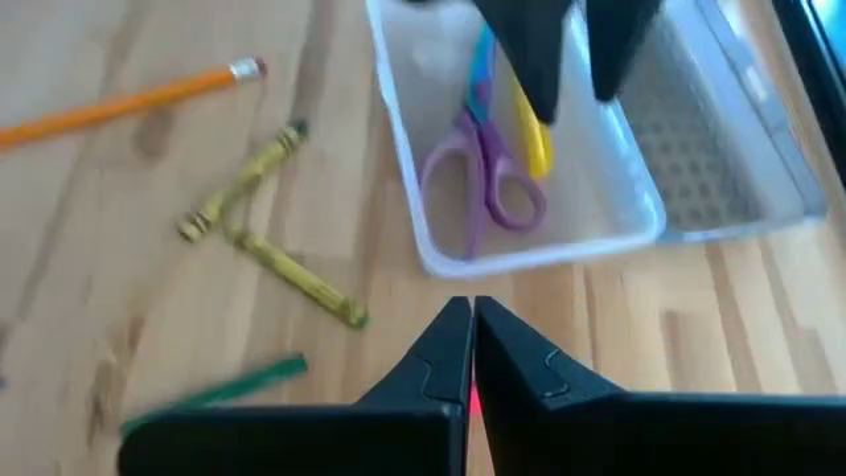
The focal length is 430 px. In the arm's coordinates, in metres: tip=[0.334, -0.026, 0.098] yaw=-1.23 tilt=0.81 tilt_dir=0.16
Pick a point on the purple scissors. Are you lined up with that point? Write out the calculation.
Purple scissors: pixel (479, 66)
Where the gripper would land, going straight down: (409, 370)
Error right in the picture ~ 0.036 m
Error up in the picture ~ 0.187 m
Picture right, in the arm's axes = (cos(yaw), sin(yaw)) = (cos(-1.23), sin(-1.23)) = (0.334, -0.942)
Picture up, in the arm's axes = (-sin(yaw), cos(yaw)) = (0.942, 0.334)
Move = error right * picture right + error up * picture up = 0.036 * (0.334, -0.942) + 0.187 * (0.942, 0.334) = (0.188, 0.029) m
Goal = tip + move = (0.334, -0.026) + (0.188, 0.029) = (0.522, 0.003) m
Distance to move = sqrt(0.188**2 + 0.029**2) = 0.190 m
Lined up (within 0.02 m)? 0.190 >= 0.02, so no
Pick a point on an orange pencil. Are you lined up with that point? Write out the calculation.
Orange pencil: pixel (128, 102)
Where the gripper would land, going straight down: (409, 370)
Error right in the picture ~ -0.154 m
Error up in the picture ~ 0.127 m
Picture right, in the arm's axes = (cos(yaw), sin(yaw)) = (cos(-1.23), sin(-1.23)) = (0.334, -0.942)
Picture up, in the arm's axes = (-sin(yaw), cos(yaw)) = (0.942, 0.334)
Move = error right * picture right + error up * picture up = -0.154 * (0.334, -0.942) + 0.127 * (0.942, 0.334) = (0.068, 0.187) m
Goal = tip + move = (0.334, -0.026) + (0.068, 0.187) = (0.402, 0.161) m
Distance to move = sqrt(0.068**2 + 0.187**2) = 0.199 m
Lined up (within 0.02 m)? 0.199 >= 0.02, so no
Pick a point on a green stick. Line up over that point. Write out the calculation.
Green stick: pixel (257, 380)
Where the gripper would land, going straight down: (409, 370)
Error right in the picture ~ -0.068 m
Error up in the picture ~ -0.007 m
Picture right, in the arm's axes = (cos(yaw), sin(yaw)) = (cos(-1.23), sin(-1.23)) = (0.334, -0.942)
Picture up, in the arm's axes = (-sin(yaw), cos(yaw)) = (0.942, 0.334)
Move = error right * picture right + error up * picture up = -0.068 * (0.334, -0.942) + (-0.007) * (0.942, 0.334) = (-0.029, 0.062) m
Goal = tip + move = (0.334, -0.026) + (-0.029, 0.062) = (0.305, 0.036) m
Distance to move = sqrt((-0.029)**2 + 0.062**2) = 0.068 m
Already lined up (within 0.02 m)? 0.068 >= 0.02, so no
